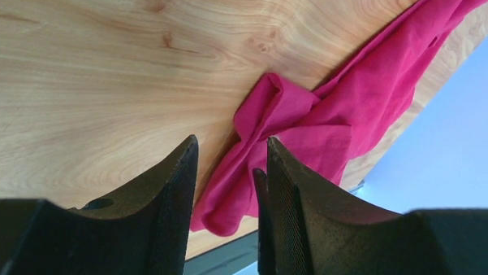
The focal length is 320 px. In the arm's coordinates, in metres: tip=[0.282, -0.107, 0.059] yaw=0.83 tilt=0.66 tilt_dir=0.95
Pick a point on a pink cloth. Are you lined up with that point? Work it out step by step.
Pink cloth: at (330, 124)
Spot straight below the gripper: (174, 84)
Gap right in the image ≈ 0.133 m
Gap up in the image ≈ -0.101 m
Image right, in the arm's axes = (cos(yaw), sin(yaw)) = (cos(0.83), sin(0.83)) = (0.675, 0.738)
Image up, in the arm's axes = (-sin(yaw), cos(yaw)) = (-0.738, 0.675)
Move = gap right × image right + gap up × image up = 0.133 × (0.675, 0.738) + (-0.101) × (-0.738, 0.675) = (0.164, 0.030) m
New position = tip + move = (0.282, -0.107) + (0.164, 0.030) = (0.446, -0.077) m
Length of the move = √(0.164² + 0.030²) = 0.167 m
Lined up (within 0.02 m)? 0.167 ≥ 0.02, so no
